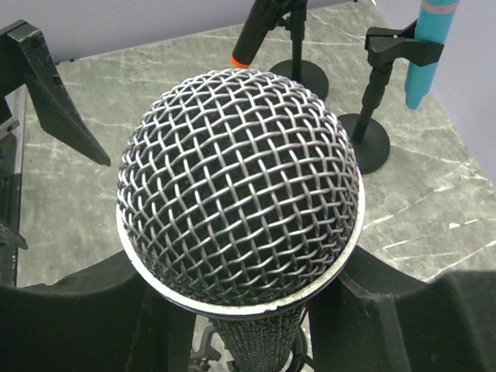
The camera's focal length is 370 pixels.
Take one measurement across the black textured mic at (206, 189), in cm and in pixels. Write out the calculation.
True size ≈ 5.3 cm
Edge pixels: (127, 142), (340, 269)
Apparent size = √((340 − 127)² + (269 − 142)²) = 248 px
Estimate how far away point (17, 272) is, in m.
0.510
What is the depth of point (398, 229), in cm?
53.0
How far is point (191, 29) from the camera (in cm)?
76.8
